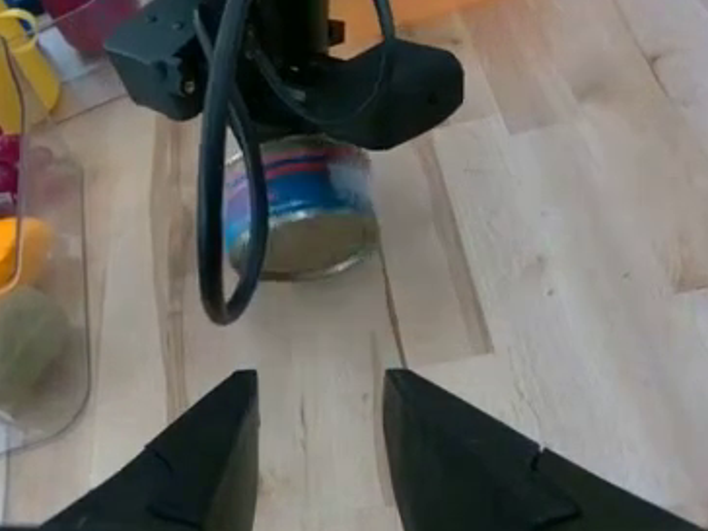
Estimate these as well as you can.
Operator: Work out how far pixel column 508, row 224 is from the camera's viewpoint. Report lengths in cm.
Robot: 36.0 cm
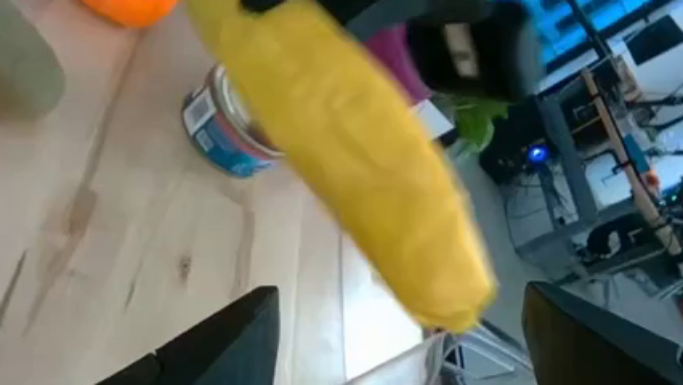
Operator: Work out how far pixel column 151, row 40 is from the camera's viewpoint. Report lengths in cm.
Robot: 39.7 cm
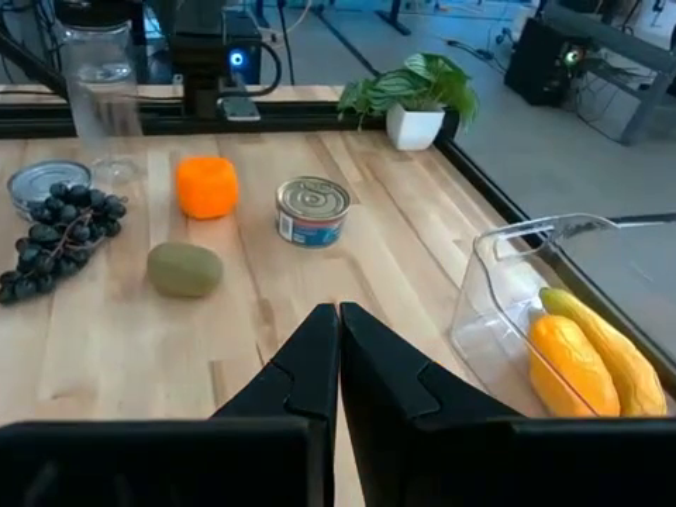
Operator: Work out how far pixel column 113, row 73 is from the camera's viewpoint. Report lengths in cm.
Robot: 47.8 cm
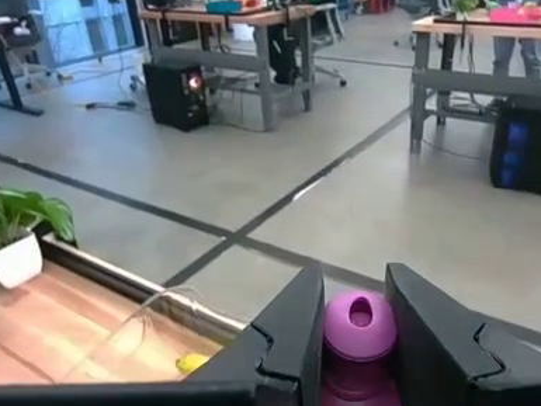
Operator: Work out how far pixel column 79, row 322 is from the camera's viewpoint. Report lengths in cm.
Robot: 62.0 cm
